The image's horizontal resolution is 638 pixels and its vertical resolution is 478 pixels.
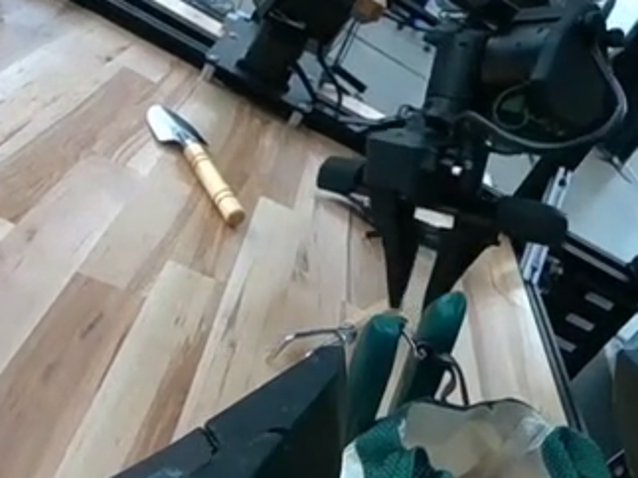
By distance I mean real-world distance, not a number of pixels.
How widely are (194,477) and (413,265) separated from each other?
445mm

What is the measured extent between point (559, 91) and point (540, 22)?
0.166 feet

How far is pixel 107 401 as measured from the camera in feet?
1.179

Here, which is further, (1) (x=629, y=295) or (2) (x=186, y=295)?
(1) (x=629, y=295)

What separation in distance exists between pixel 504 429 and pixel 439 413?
4.1cm

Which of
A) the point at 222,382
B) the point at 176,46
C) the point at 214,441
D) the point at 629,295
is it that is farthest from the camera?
the point at 629,295

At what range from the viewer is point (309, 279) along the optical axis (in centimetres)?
53.6

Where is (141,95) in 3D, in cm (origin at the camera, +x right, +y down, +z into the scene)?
(-16.6, -13.6, 65.3)

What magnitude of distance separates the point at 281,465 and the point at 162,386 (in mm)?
328

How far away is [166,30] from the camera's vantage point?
0.768m

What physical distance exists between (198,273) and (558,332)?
2.114 feet

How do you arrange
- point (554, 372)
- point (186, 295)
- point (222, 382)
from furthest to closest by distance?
point (554, 372) > point (186, 295) > point (222, 382)

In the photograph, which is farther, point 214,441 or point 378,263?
point 378,263

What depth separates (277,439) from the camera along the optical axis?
0.073m

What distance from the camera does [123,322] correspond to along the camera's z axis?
41.0 centimetres

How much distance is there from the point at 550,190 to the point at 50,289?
60.2 cm

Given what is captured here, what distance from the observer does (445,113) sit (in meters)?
0.425

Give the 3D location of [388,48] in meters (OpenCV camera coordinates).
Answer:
(0.351, -0.941, 3.208)

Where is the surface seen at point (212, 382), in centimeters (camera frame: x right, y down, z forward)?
(-6.4, 8.8, 40.2)

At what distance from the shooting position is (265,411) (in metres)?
0.080

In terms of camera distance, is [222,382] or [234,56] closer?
[222,382]

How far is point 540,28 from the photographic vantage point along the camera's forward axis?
1.298 feet

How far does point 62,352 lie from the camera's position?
1.223 feet
